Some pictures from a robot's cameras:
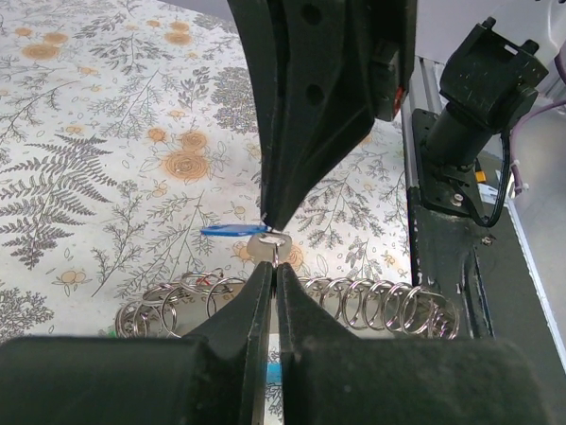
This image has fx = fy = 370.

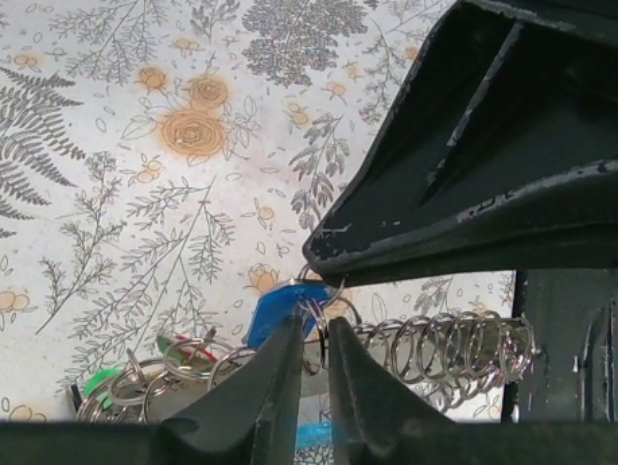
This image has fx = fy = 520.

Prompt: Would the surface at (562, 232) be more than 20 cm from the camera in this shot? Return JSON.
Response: {"answer": false}

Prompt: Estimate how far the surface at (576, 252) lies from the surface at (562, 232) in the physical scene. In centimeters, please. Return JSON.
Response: {"answer_cm": 0.8}

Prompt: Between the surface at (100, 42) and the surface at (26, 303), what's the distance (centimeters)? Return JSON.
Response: {"answer_cm": 20.4}

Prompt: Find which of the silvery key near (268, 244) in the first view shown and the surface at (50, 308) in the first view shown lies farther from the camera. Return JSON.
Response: {"answer": "surface at (50, 308) in the first view shown"}

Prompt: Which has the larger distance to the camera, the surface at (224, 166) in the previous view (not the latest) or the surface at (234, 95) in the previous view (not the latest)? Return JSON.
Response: {"answer": "surface at (234, 95) in the previous view (not the latest)"}

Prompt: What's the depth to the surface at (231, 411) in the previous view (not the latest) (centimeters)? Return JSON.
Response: {"answer_cm": 5.0}

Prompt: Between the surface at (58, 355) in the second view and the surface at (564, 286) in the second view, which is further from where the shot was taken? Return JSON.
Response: {"answer": "surface at (564, 286) in the second view"}

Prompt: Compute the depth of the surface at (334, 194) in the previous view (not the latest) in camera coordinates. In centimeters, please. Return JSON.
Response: {"answer_cm": 38.4}

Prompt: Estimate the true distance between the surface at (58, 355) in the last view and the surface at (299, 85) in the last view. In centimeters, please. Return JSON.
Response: {"answer_cm": 24.9}

